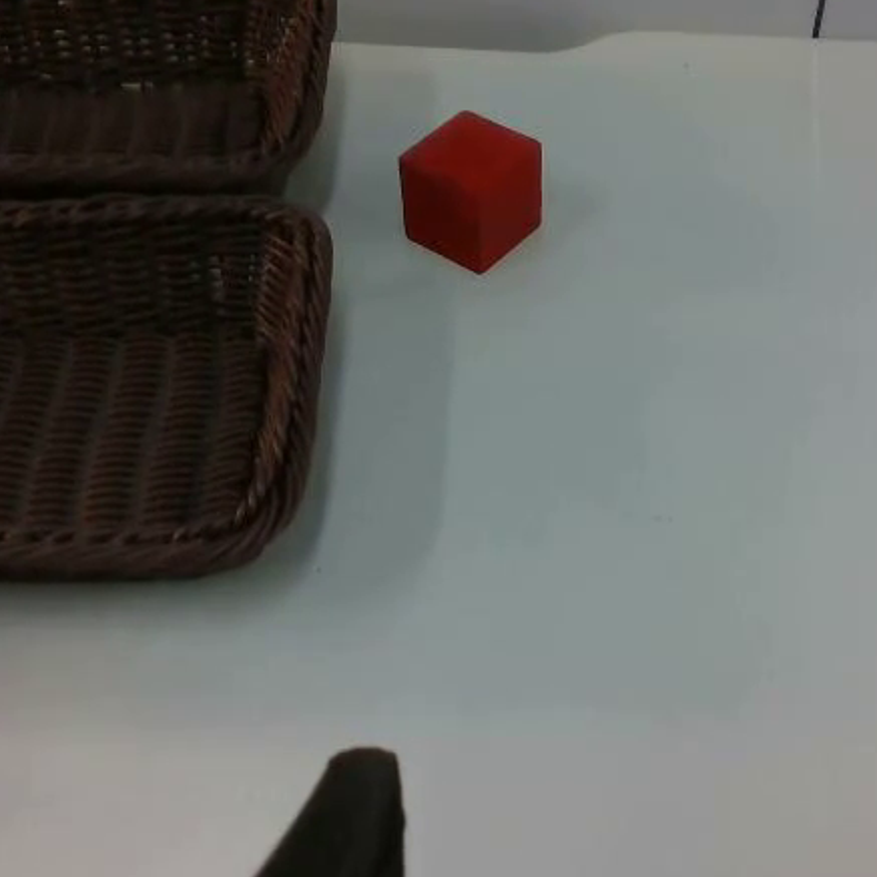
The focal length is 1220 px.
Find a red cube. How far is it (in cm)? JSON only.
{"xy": [470, 189], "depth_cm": 55.9}
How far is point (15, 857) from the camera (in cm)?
40.9
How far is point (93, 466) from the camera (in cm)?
50.4
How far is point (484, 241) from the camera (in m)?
0.581
